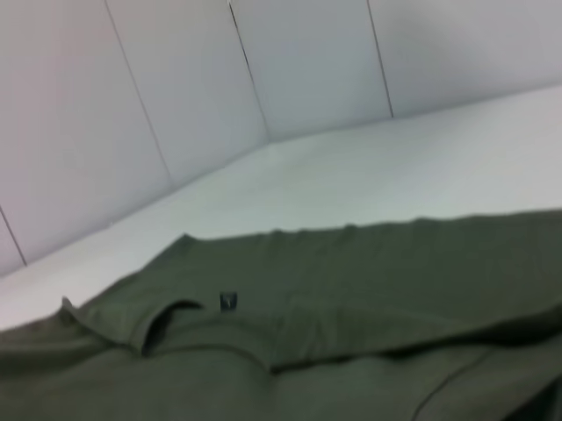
Query: Distance between the shirt at (351,289) and the pale panelled wall at (176,105) please
a. 933 mm b. 588 mm
Result: a. 933 mm
Query: Quick one: the spot at pixel (37,109) nearer the lens than the spot at pixel (185,117)?
a. Yes b. No
Result: a. Yes
Query: Depth of the shirt at (351,289) from the viewer?
a. 1300 mm b. 781 mm c. 469 mm
Result: c. 469 mm
Query: Check if the spot at pixel (133,382) is closer to camera than the pale panelled wall at (176,105).
a. No b. Yes
Result: b. Yes
Query: Between the spot at pixel (122,228) and the spot at pixel (276,153), what's closest to the camera?
a. the spot at pixel (276,153) b. the spot at pixel (122,228)
Result: b. the spot at pixel (122,228)
